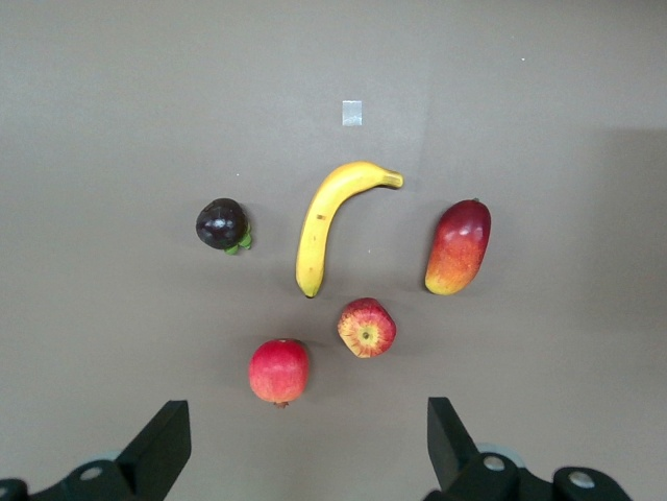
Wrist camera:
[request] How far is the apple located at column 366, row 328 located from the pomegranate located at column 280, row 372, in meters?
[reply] 0.115
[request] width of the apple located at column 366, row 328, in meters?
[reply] 0.064
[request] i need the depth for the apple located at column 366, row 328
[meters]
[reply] 0.479
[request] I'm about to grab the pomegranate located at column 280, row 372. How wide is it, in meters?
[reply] 0.074
